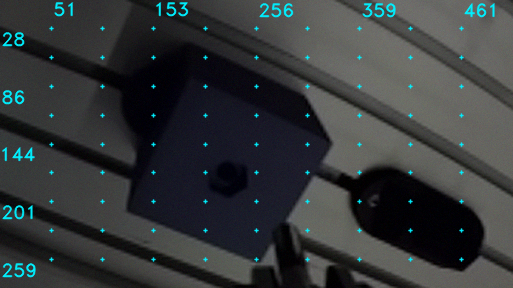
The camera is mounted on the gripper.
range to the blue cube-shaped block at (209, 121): 265mm
